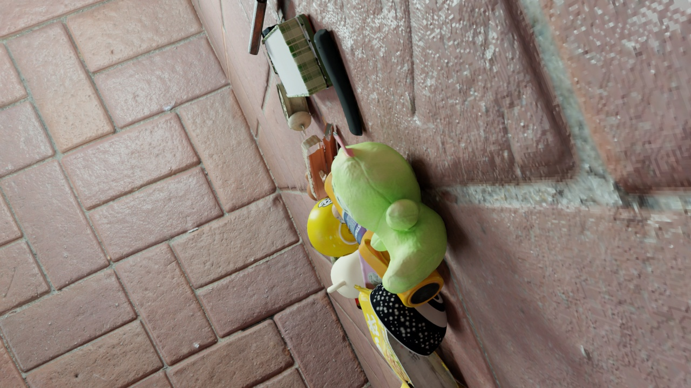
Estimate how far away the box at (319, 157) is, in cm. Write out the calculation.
Opposite edges: (314, 134), (318, 200)
Physical size parallel to the image plane: about 12.1 cm
Size in pixels = sqrt((318 - 314)^2 + (200 - 134)^2) = 66 px
Focal length: about 500 px
Depth = focal length * physical size / size in pixels = 500 * 12.1 / 66 = 91.7 cm
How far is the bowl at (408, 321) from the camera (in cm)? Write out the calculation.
Opposite edges: (372, 309), (445, 309)
Physical size parallel to the image plane: about 10.5 cm
Size in pixels = 445 - 372 = 73 px
Depth = focal length * physical size / size in pixels = 500 * 10.5 / 73 = 71.9 cm
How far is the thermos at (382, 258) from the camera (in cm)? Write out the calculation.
Opposite edges: (324, 183), (441, 289)
Physical size parallel to the image plane: about 22.4 cm
Size in pixels = sqrt((441 - 324)^2 + (289 - 183)^2) = 158 px
Depth = focal length * physical size / size in pixels = 500 * 22.4 / 158 = 70.9 cm
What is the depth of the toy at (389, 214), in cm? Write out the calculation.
Opposite edges: (336, 135), (417, 285)
Physical size parallel to the image plane: about 19.9 cm
Size in pixels = sqrt((417 - 336)^2 + (285 - 135)^2) = 170 px
Depth = focal length * physical size / size in pixels = 500 * 19.9 / 170 = 58.5 cm
